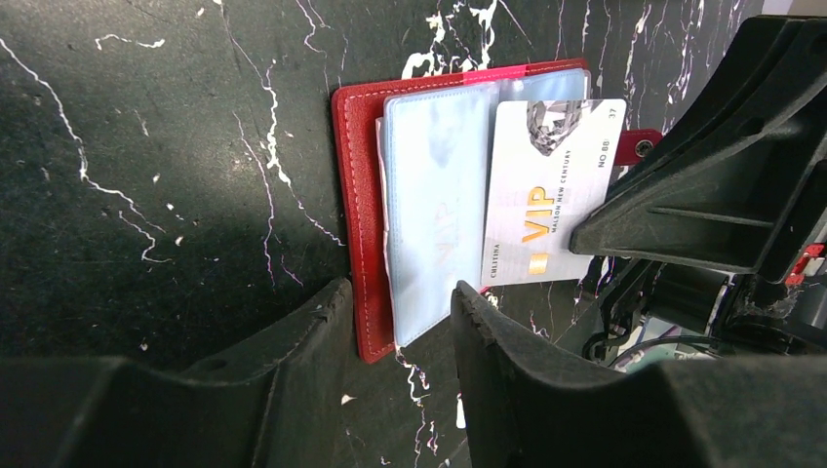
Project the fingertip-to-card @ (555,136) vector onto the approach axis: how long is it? 5.8cm
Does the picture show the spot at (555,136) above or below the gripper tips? above
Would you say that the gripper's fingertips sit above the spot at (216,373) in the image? yes
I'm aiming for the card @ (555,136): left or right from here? right
